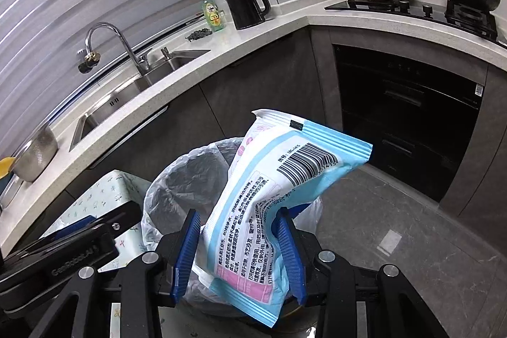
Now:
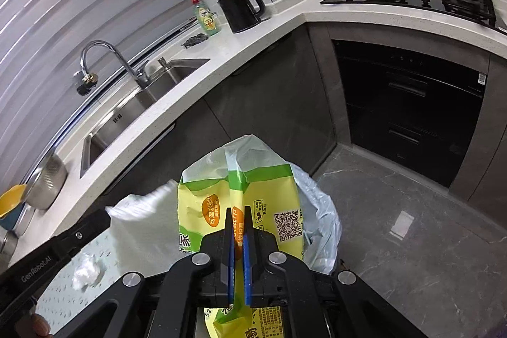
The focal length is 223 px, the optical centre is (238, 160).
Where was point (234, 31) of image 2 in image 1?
[237, 28]
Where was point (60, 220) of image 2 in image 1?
[42, 191]
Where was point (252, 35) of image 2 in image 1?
[254, 31]
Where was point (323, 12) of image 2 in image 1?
[326, 16]
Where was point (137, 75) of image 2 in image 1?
[138, 62]
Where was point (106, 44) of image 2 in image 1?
[113, 27]
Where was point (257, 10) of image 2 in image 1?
[262, 9]
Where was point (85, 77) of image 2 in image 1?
[88, 55]
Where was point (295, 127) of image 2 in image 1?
hidden
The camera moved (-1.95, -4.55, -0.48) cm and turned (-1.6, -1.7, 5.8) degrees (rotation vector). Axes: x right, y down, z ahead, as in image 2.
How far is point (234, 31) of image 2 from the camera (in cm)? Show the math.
Same point in image 1: (237, 28)
Lens distortion: too large to triangulate
Estimated depth ~ 80.5 cm
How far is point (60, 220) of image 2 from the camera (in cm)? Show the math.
Same point in image 1: (42, 191)
Lens distortion: too large to triangulate
Estimated depth ~ 47.8 cm
